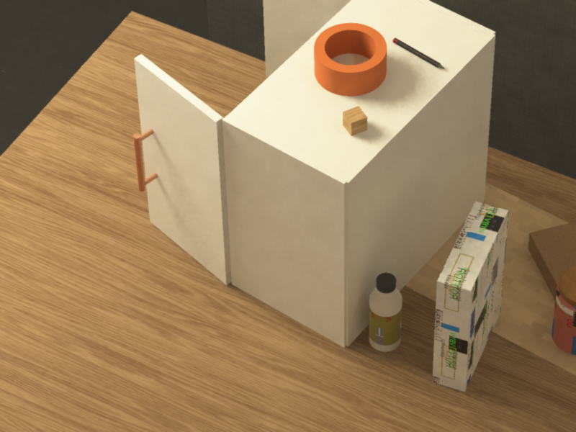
Tell me how far into the scene the spot at pixel x=164, y=188 sits, measured from the camera. I need it in cm. Format: JSON
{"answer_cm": 346}

What is the direct line distance between the box at pixel x=469, y=296 and the spot at pixel x=381, y=183 in cm? Format: JSON
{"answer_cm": 21}

How far off is the box at pixel x=469, y=296 from whoever took this picture in cm? Format: JSON
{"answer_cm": 316}

Depth to the spot at pixel x=389, y=332, please. I need it in cm. Format: JSON
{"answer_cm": 335}

Distance of the pen at pixel x=417, y=53 from the lens in cm? Format: JSON
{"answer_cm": 329}

I need to know: is the spot at pixel x=341, y=191 over 700 cm from the camera? Format: JSON
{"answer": false}

I want to know how far the cube at pixel x=355, y=121 is from the camera. I need it in cm. Format: JSON
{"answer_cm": 317}

